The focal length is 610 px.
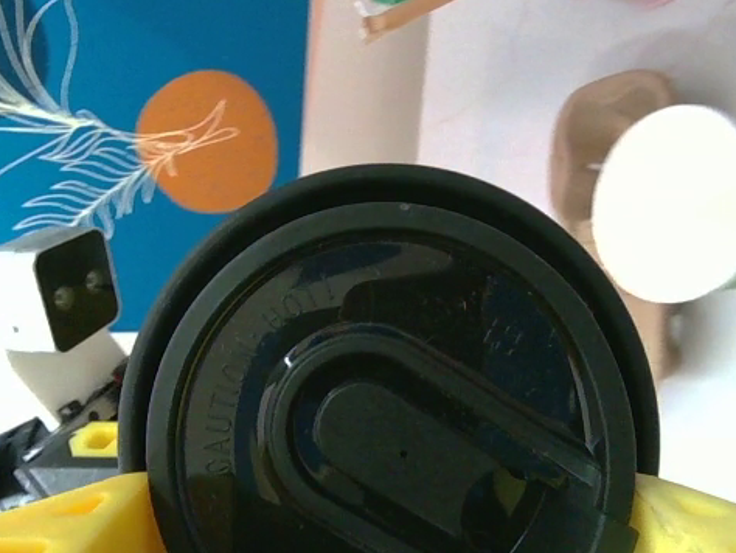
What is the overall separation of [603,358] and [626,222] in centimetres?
23.7

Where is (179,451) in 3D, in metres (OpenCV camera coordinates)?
(-0.028, 0.026, 0.091)

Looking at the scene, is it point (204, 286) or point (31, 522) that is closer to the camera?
point (31, 522)

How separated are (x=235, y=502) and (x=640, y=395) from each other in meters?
0.062

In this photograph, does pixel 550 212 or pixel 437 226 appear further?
pixel 550 212

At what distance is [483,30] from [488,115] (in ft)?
0.290

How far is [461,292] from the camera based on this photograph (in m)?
0.092

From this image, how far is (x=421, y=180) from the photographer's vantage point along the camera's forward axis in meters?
0.100

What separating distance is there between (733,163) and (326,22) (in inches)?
23.23

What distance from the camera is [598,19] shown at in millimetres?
464

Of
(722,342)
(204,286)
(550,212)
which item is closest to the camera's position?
(204,286)

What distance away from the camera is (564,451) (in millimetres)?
84

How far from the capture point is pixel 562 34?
50.2cm

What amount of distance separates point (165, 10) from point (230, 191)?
0.207 metres

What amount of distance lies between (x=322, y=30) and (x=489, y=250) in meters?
0.709

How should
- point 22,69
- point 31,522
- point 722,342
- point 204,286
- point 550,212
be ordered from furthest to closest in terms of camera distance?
1. point 22,69
2. point 550,212
3. point 722,342
4. point 204,286
5. point 31,522

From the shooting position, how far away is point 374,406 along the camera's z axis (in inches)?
3.42

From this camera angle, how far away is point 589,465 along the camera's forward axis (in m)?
0.084

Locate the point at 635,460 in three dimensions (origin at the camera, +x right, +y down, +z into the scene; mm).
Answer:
(38, 26, 84)

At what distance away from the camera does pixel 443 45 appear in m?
0.691

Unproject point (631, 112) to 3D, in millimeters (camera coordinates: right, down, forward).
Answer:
(172, -107, 394)

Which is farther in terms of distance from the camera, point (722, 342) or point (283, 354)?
point (722, 342)

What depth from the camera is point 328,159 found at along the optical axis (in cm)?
76.7
